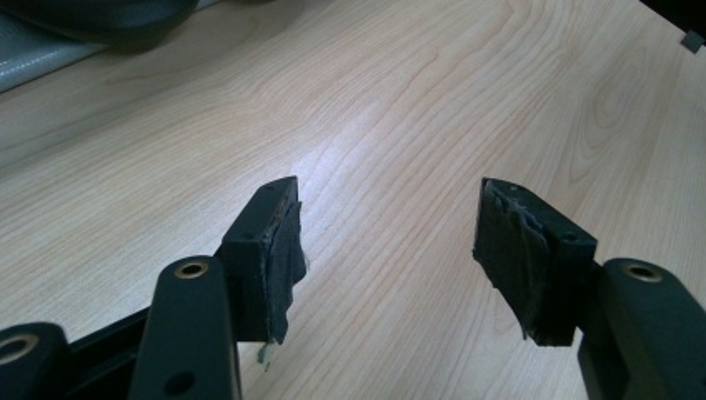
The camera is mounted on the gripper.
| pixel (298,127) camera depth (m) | 0.200 |
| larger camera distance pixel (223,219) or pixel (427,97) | pixel (427,97) |
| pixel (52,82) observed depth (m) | 0.172 |
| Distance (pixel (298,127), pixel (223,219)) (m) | 0.067 |
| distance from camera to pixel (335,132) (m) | 0.206 |
